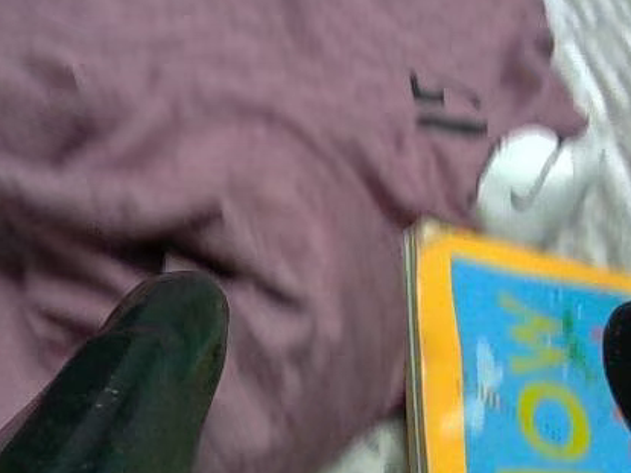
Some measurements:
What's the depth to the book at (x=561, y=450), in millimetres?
That's 205 mm.
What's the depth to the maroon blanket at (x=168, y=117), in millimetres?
That's 195 mm.
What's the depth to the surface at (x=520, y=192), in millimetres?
That's 257 mm.
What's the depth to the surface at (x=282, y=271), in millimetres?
That's 138 mm.
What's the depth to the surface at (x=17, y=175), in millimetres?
That's 145 mm.
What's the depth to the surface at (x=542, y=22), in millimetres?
That's 421 mm.
